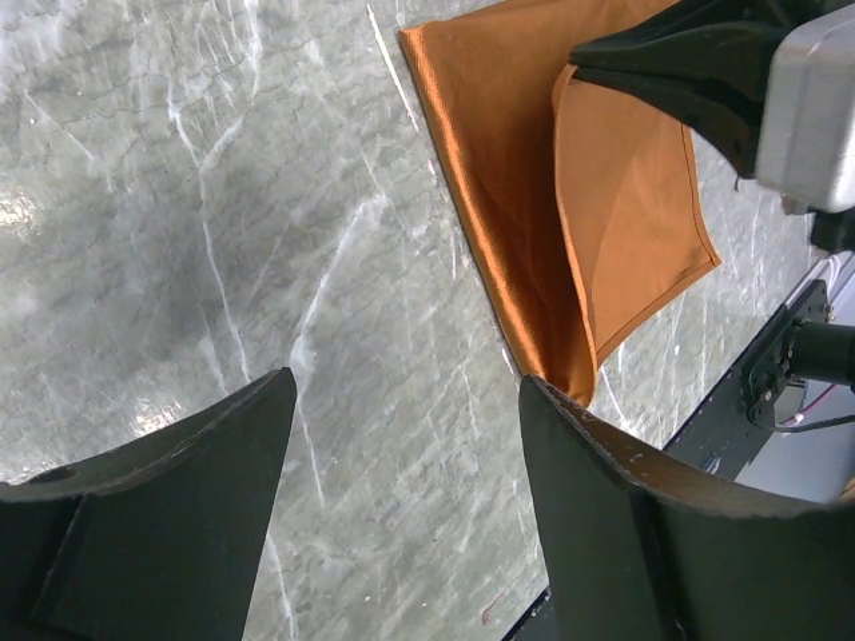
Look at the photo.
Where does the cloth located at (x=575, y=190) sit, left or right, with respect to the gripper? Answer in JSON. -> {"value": "right"}
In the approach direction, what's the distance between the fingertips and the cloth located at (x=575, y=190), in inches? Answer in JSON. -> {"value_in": 8.3}
